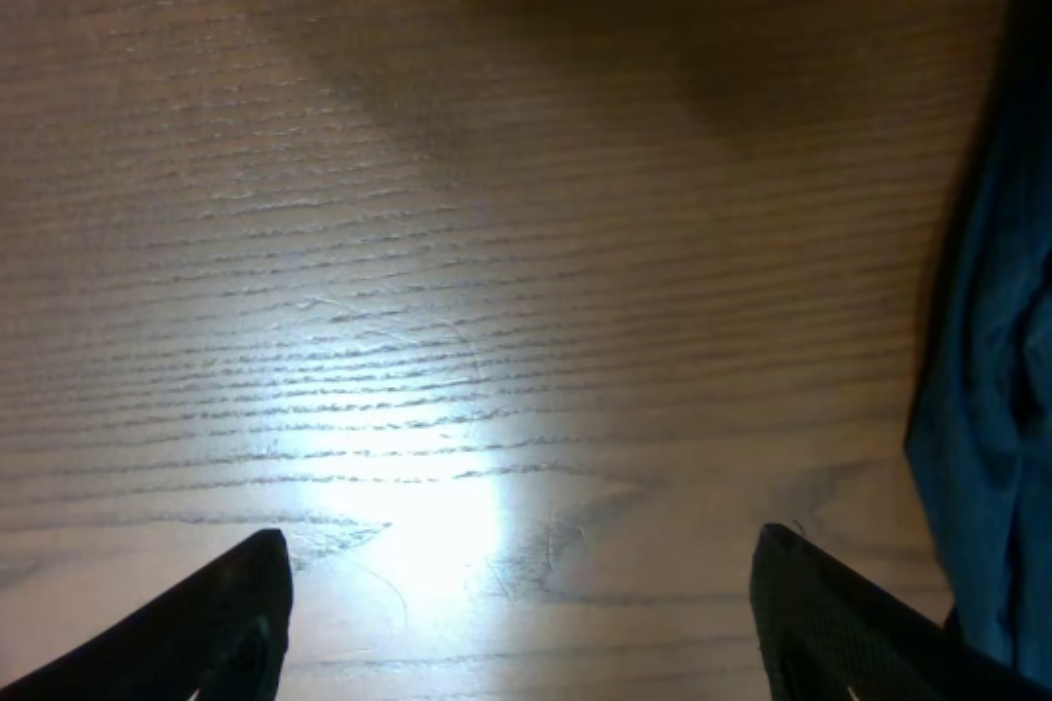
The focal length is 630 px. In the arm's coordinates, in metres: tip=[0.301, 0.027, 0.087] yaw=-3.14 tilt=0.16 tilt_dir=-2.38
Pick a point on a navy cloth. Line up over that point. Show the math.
Navy cloth: at (1025, 437)
Spot straight below the gripper: (479, 357)
Error right in the image ~ 0.161 m
Error up in the image ~ -0.020 m
Image right, in the arm's axes = (cos(yaw), sin(yaw)) = (cos(-3.14), sin(-3.14)) = (-1.000, -0.002)
Image up, in the arm's axes = (-sin(yaw), cos(yaw)) = (0.002, -1.000)
Move = error right * image right + error up * image up = 0.161 * (-1.000, -0.002) + (-0.020) * (0.002, -1.000) = (-0.161, 0.020) m
Goal = tip + move = (0.301, 0.027) + (-0.161, 0.020) = (0.140, 0.047) m
Distance to move = sqrt((-0.161)**2 + 0.020**2) = 0.162 m
Lined up before moving (within 0.02 m)? 0.162 >= 0.02, so no
